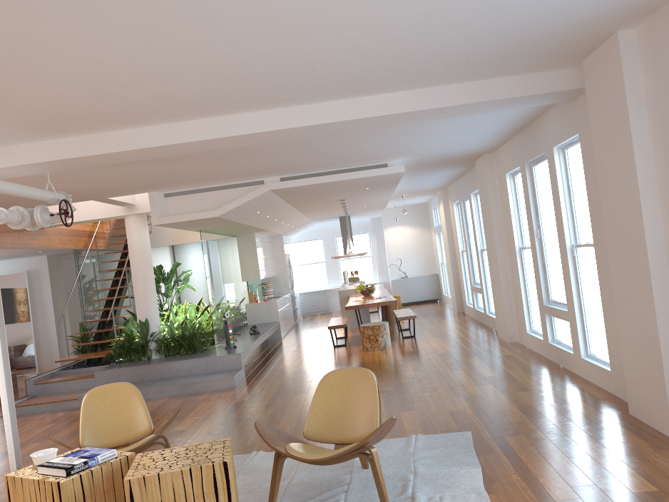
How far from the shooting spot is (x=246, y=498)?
422 centimetres

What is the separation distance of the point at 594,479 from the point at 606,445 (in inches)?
24.9

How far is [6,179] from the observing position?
20.5 ft

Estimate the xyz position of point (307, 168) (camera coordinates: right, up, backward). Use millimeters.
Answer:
(-353, 1059, -8135)

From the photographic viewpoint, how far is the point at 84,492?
11.4 ft

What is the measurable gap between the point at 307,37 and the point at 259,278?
9.85 meters

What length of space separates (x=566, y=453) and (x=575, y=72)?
9.76ft

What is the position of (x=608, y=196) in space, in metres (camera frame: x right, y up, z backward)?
(2.09, 0.42, -4.81)

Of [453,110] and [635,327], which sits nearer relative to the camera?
[635,327]

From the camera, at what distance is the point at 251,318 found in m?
13.2

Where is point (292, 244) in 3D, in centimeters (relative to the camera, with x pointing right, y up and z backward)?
(-119, 19, -1769)

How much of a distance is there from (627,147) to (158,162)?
4.31m

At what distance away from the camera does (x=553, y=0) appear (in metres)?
3.56

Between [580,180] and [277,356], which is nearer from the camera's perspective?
[580,180]

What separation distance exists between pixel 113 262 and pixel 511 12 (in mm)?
10832

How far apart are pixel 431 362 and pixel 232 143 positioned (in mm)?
4219

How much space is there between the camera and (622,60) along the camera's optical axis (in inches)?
169

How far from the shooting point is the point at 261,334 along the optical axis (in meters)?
11.1

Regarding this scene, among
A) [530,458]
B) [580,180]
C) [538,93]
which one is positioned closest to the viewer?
[530,458]

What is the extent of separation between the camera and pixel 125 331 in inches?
387

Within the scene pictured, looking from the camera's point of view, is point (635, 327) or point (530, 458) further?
point (635, 327)

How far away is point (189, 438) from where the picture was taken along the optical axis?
237 inches

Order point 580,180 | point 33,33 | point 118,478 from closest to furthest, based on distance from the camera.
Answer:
1. point 33,33
2. point 118,478
3. point 580,180
